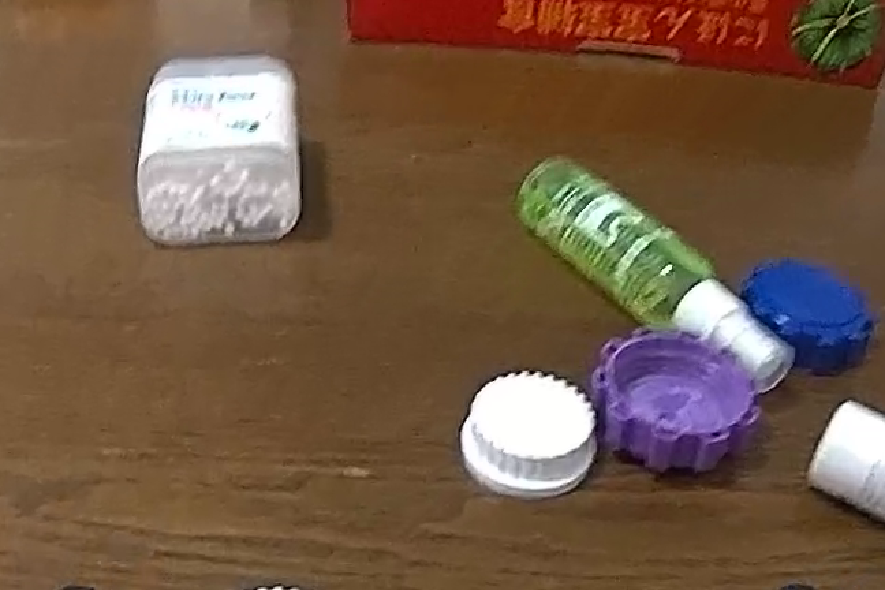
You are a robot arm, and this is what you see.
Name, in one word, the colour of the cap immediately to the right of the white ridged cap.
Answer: Purple
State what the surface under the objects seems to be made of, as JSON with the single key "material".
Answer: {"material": "wood"}
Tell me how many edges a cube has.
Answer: Twelve edges
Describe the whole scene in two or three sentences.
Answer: Several small items lie on a brown wood-grain surface, with a clear container of cotton swabs on the left and a green bottle lying on its side on the right. Near the bottle are white, purple and blue caps, and part of a white cylindrical object shows at the right edge. A red box with Japanese-style lettering and a green picture is partly visible at the top.
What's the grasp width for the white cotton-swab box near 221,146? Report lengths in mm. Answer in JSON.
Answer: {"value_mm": 64}
